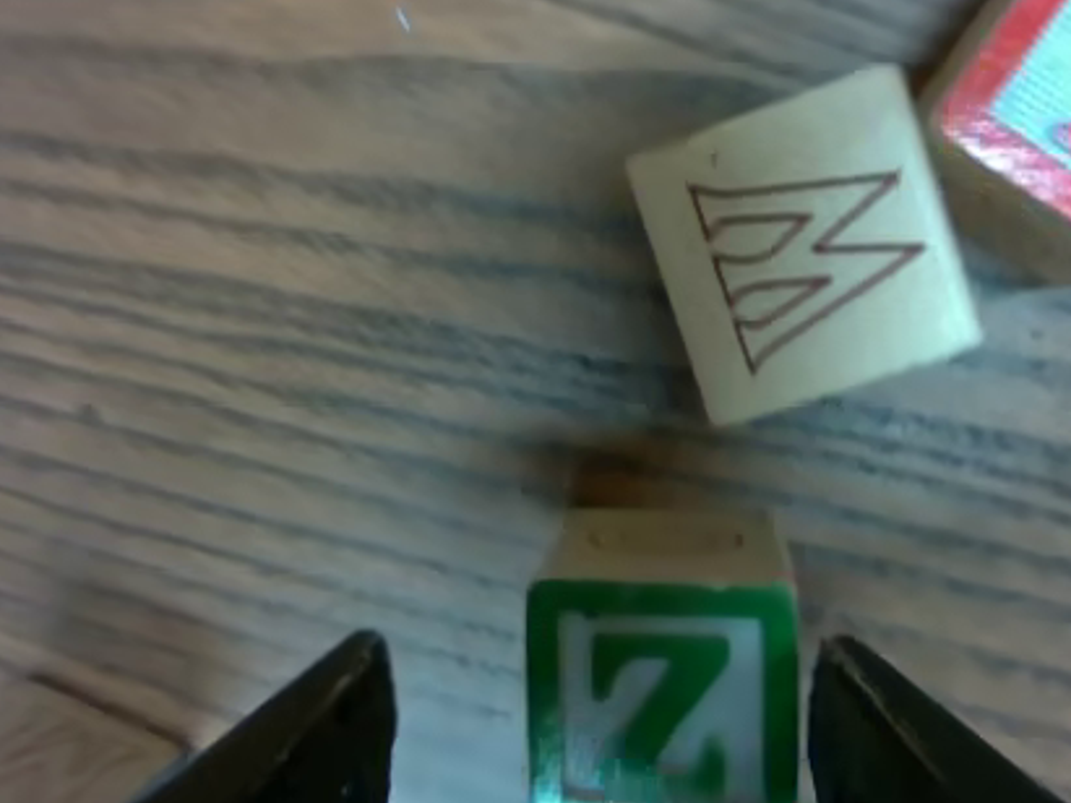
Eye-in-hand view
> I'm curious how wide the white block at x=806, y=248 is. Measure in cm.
2.9 centimetres.
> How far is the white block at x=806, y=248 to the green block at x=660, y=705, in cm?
5.2 centimetres.
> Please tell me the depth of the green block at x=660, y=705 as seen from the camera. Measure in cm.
9.3 centimetres.
